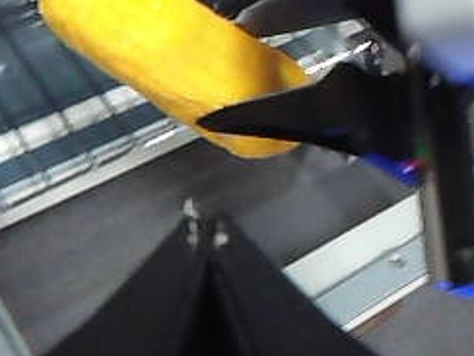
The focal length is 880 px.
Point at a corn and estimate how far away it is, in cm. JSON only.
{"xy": [121, 12], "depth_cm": 29.3}
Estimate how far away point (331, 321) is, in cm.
9.5
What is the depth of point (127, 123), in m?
0.484
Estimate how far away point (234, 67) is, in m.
0.302
